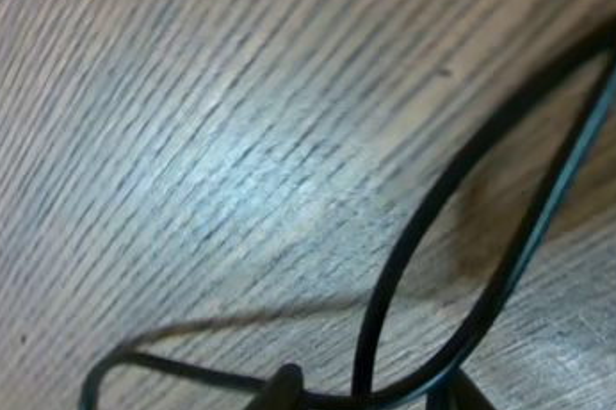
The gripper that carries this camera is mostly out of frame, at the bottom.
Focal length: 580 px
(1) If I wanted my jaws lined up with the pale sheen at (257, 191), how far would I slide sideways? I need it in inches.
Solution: 0.9 inches left
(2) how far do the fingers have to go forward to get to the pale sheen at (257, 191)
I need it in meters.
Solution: 0.033 meters
